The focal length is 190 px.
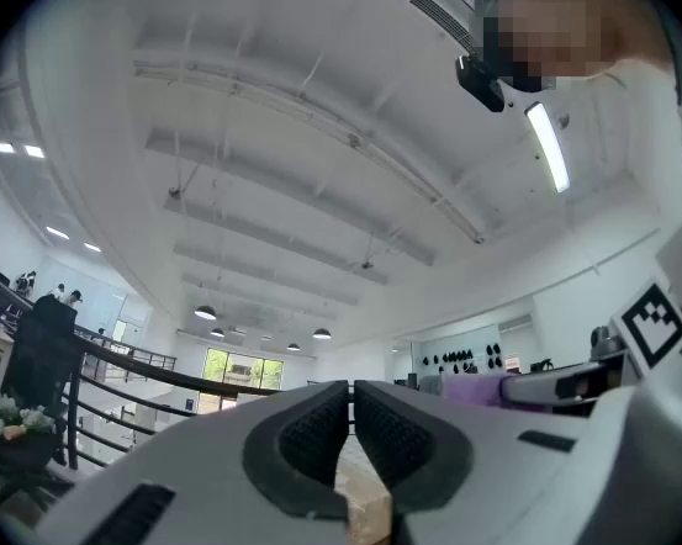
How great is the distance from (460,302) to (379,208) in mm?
2311

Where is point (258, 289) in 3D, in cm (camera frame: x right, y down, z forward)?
(-251.9, 48.7, 540.2)

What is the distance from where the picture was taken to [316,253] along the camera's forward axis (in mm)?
4121

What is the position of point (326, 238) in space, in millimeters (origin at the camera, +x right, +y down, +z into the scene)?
(-303, -698, 3787)

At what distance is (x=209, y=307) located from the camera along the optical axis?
12.032 ft

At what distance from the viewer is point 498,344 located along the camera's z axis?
11.699 ft

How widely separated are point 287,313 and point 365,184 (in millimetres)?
5172

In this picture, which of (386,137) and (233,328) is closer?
(386,137)

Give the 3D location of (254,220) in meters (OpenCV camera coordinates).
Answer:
(-1.670, -1.030, 3.399)

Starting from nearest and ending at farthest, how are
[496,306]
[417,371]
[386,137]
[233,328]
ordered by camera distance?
[386,137] < [496,306] < [417,371] < [233,328]

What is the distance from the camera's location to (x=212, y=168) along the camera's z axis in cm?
219.3

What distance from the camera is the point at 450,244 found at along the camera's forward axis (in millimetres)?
3469

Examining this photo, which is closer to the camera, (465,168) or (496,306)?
(465,168)

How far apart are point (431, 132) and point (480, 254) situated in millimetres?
2443

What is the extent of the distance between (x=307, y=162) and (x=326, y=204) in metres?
0.716

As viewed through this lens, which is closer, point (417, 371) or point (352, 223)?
point (352, 223)

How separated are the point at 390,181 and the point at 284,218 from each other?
1.983 metres

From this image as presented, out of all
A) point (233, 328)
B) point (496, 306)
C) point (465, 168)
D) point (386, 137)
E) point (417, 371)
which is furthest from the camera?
point (233, 328)

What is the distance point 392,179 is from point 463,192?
106.3cm

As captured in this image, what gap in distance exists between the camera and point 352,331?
222.50 inches

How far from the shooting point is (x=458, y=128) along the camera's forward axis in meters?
1.658

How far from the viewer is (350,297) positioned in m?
5.839

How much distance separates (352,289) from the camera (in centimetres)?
546.1
